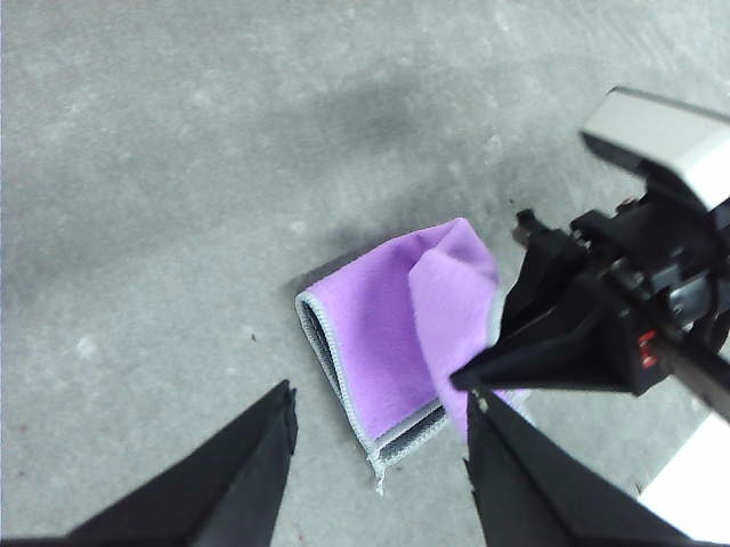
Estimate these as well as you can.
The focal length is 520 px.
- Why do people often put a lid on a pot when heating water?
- A lid keeps heat and steam in, so the water boils faster.
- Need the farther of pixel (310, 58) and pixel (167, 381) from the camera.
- pixel (310, 58)
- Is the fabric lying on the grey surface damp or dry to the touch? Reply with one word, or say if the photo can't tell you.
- Unknown
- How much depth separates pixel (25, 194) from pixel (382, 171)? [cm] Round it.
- approximately 10cm
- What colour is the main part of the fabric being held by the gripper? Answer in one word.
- Purple
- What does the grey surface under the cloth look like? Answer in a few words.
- Mottled, with lighter specks
